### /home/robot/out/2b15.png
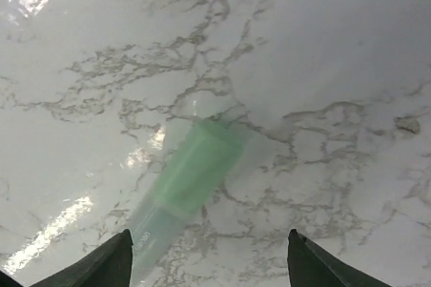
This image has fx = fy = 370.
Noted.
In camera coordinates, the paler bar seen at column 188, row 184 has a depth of 16 cm.
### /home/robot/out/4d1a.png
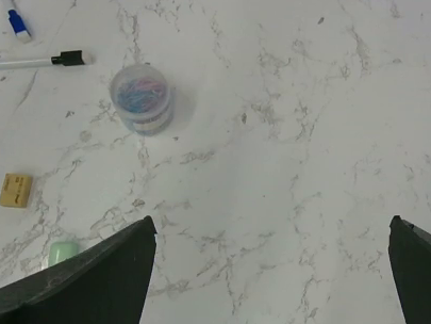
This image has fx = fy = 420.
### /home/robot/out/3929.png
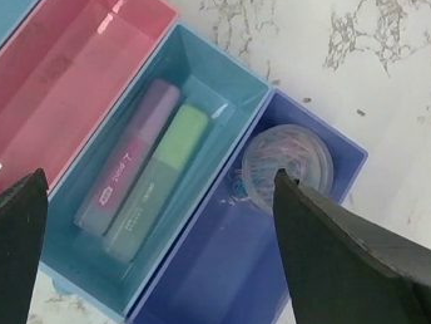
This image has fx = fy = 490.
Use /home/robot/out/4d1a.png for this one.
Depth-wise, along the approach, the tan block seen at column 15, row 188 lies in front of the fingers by 18 cm.
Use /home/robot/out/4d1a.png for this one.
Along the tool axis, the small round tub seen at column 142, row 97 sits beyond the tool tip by 25 cm.
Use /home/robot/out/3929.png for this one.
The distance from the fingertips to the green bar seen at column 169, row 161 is 19 cm.
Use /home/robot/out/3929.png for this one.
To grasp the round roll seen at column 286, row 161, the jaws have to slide right.
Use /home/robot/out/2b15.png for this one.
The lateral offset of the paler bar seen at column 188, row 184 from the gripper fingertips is 1 cm left.
